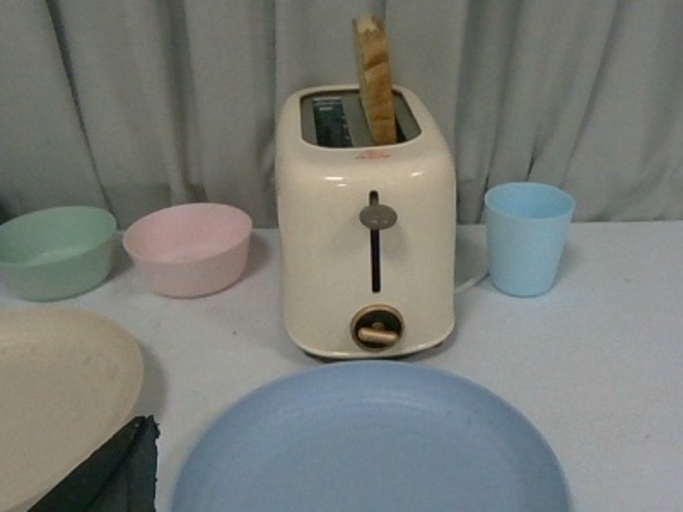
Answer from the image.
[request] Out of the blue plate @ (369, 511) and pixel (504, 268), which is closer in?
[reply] the blue plate @ (369, 511)
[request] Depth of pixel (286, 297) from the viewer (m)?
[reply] 0.515 metres
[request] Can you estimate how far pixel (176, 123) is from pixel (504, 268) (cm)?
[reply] 32.9 centimetres
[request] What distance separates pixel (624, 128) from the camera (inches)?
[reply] 25.5 inches
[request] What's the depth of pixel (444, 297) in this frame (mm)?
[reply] 505 millimetres
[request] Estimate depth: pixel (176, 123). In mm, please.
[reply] 641 millimetres
